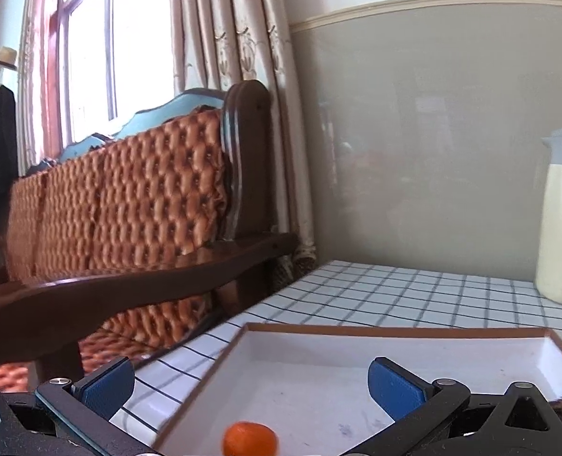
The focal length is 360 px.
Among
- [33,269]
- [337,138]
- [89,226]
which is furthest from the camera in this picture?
[33,269]

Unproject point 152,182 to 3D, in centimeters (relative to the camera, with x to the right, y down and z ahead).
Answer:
(-30.0, -11.3, 80.4)

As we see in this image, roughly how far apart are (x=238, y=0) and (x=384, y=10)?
0.35 m

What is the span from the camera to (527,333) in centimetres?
29.1

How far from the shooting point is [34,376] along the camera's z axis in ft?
1.10

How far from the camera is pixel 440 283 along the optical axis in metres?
0.58

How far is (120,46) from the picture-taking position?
4.260 feet

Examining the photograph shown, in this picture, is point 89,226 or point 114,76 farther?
point 114,76

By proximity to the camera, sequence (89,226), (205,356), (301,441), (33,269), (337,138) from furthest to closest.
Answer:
(33,269) → (89,226) → (337,138) → (205,356) → (301,441)

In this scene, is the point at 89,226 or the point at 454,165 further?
the point at 89,226

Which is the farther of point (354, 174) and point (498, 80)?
point (354, 174)

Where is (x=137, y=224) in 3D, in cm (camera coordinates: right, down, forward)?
(-34.6, -1.5, 81.7)

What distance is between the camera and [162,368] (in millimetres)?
359

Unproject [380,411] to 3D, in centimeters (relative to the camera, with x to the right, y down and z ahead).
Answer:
(8.8, 15.4, 26.8)

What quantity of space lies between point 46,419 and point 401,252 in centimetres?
73.0

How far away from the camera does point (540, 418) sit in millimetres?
64

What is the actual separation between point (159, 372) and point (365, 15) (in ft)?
2.57

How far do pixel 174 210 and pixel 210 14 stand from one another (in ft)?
1.71

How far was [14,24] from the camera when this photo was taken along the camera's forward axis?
1.91 m

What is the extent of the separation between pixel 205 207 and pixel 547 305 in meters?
0.65

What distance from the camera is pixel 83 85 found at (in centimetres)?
153.0

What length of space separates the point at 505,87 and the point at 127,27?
1.41m

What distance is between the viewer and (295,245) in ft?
2.59
